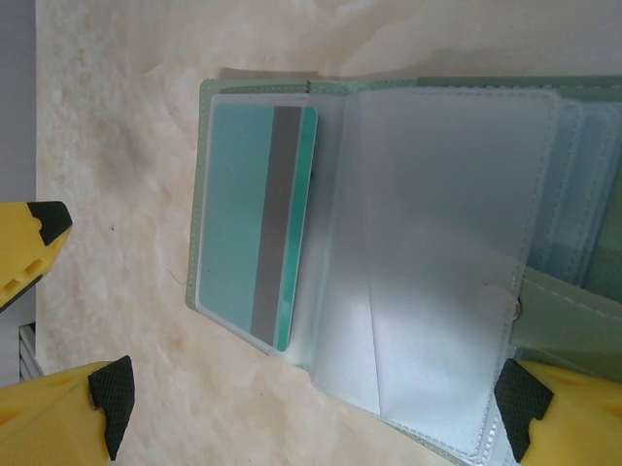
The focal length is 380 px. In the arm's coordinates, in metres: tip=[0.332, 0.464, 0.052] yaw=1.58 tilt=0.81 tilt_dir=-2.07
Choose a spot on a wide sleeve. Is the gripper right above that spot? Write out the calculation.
Wide sleeve: at (437, 252)
Spot straight below the gripper: (373, 350)
Error right in the picture ≈ 0.019 m
Error up in the picture ≈ 0.031 m
Picture right, in the arm's axes = (cos(yaw), sin(yaw)) = (cos(1.58), sin(1.58)) = (-0.009, 1.000)
Picture up, in the arm's axes = (-sin(yaw), cos(yaw)) = (-1.000, -0.009)
Move = error right × picture right + error up × picture up = 0.019 × (-0.009, 1.000) + 0.031 × (-1.000, -0.009) = (-0.031, 0.019) m
Target = tip + move = (0.332, 0.464) + (-0.031, 0.019) = (0.301, 0.483) m
Distance to move = √((-0.031)² + 0.019²) = 0.036 m
Lined up (within 0.02 m)? 0.036 ≥ 0.02, so no
